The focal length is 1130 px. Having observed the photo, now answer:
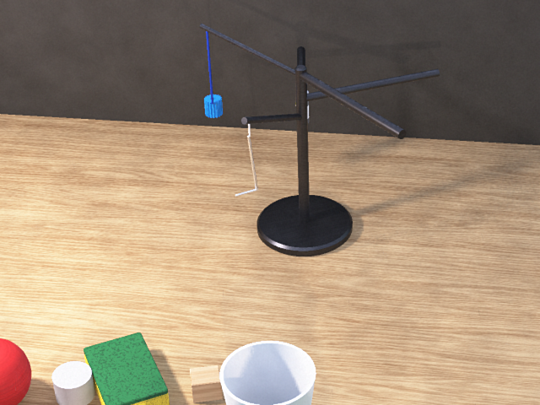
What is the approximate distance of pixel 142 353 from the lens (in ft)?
3.999

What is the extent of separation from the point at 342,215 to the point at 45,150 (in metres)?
0.464

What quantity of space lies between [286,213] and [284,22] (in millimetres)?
280

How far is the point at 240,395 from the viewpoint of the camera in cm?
110.9

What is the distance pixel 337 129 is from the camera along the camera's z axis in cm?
163.0

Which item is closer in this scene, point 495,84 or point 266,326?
point 266,326

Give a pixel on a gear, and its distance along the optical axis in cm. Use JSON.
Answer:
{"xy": [214, 107], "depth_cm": 138.7}

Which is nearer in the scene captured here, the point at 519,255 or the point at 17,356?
the point at 17,356

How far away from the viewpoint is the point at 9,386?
1.151 m

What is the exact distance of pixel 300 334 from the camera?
1.276m

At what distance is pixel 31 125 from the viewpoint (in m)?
1.686

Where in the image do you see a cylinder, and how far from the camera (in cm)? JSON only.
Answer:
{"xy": [73, 384], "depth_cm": 118.1}

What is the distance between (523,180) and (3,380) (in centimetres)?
74.3

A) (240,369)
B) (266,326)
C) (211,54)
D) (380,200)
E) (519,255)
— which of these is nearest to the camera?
(240,369)

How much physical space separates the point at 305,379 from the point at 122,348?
23.8 cm

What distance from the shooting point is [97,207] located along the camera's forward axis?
4.920ft

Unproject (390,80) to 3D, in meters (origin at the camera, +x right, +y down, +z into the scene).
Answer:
(0.144, -0.146, 1.354)

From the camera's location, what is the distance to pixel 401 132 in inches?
46.75

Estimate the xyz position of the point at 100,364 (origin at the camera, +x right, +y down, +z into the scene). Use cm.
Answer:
(-18.1, 17.4, 120.6)
